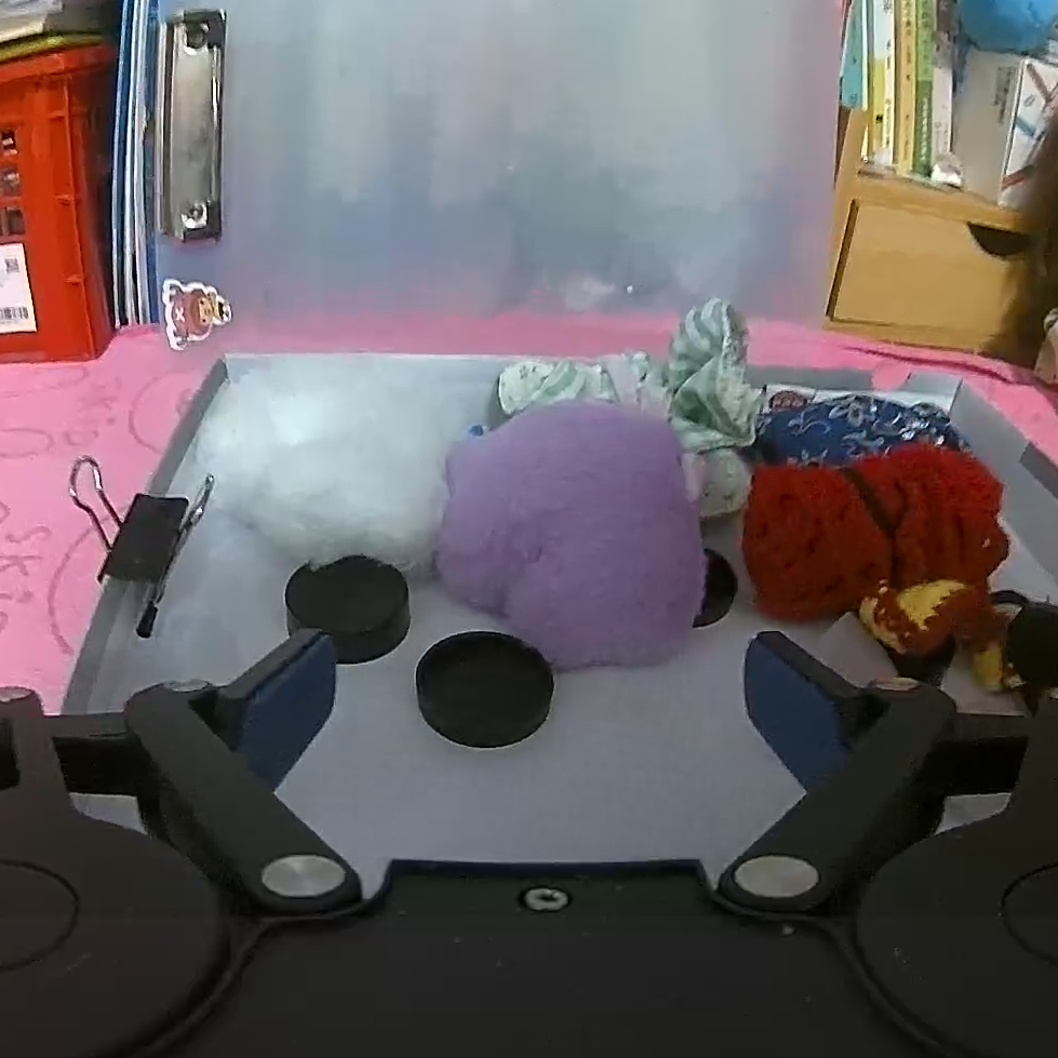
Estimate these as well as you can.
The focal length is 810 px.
Sharing only one half of the picture, right or left, which half would mostly leave out the black binder clip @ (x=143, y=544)?
a. right b. left
a
If the arms must not cross, with one working from the image's left and the other from its right, which object goes to the left arm, the black binder clip or the black disc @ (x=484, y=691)?
a. the black disc b. the black binder clip
b
